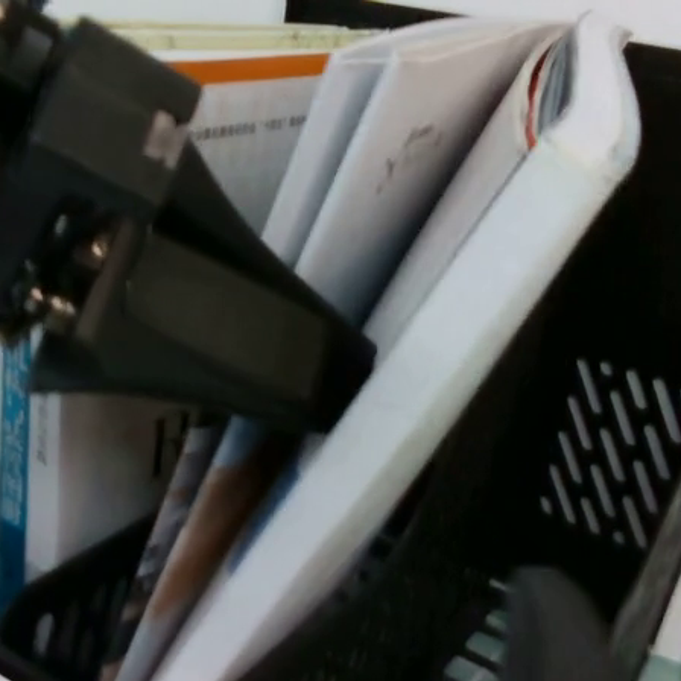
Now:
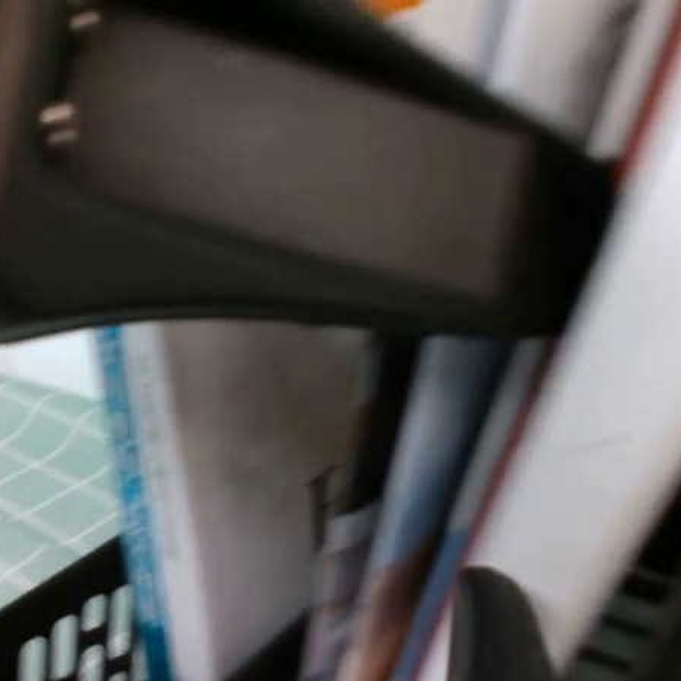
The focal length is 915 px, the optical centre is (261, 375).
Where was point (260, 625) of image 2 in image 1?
[101, 527]
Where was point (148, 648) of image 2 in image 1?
[5, 543]
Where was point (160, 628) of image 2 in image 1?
[19, 525]
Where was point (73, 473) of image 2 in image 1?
out of view
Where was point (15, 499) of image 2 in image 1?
out of view
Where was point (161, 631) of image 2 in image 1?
[20, 527]
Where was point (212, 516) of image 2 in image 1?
[77, 431]
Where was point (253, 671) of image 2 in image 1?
[91, 559]
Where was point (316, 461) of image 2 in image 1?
[163, 405]
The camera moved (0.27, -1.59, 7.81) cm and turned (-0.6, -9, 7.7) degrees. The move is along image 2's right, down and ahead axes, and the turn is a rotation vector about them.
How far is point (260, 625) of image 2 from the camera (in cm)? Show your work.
In image 1: (101, 527)
Lens distortion: small
Without the rotation = (101, 527) rotated by (0.6, 9, -7.7) degrees = (267, 525)
Parallax in y = 525 - 625 = -100 px
Pixels from centre = 525 - 375 = 150 px
Depth = (focal length * move down - pixels from centre * move ahead) / parallax = (915 * (-1.59) - 150 * 7.81) / (-100) = (-1454.85 - 1171.5) / (-100) = -2626.35 / (-100) = 26.3 cm
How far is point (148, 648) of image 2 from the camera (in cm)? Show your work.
In image 1: (5, 543)
Lens distortion: small
Without the rotation = (5, 543) rotated by (0.6, 9, -7.7) degrees = (178, 551)
Parallax in y = 551 - 648 = -97 px
Pixels from centre = 551 - 375 = 176 px
Depth = (focal length * move down - pixels from centre * move ahead) / parallax = (915 * (-1.59) - 176 * 7.81) / (-97) = (-1454.85 - 1374.56) / (-97) = -2829.41 / (-97) = 29.2 cm
